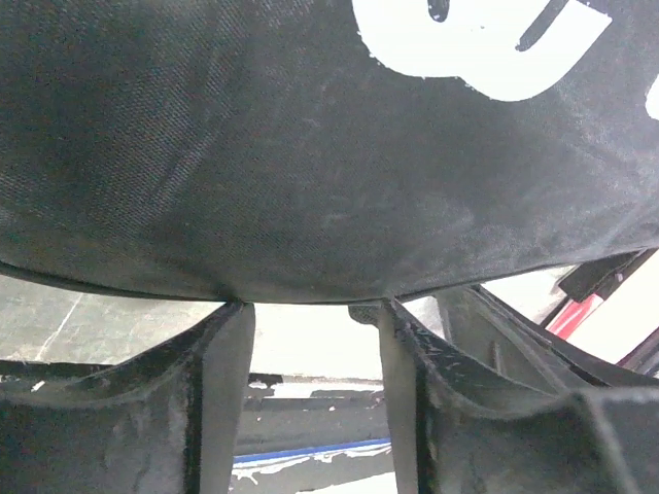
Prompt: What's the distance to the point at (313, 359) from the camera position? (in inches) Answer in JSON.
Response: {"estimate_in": 8.7}

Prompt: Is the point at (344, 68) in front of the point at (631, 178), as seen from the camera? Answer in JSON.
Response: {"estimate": true}

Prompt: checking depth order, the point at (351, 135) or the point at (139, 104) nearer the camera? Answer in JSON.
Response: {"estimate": "point at (139, 104)"}

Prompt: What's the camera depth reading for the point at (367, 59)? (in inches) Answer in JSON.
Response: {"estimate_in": 3.7}

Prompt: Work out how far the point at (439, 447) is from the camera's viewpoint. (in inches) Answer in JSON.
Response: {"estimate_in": 2.5}

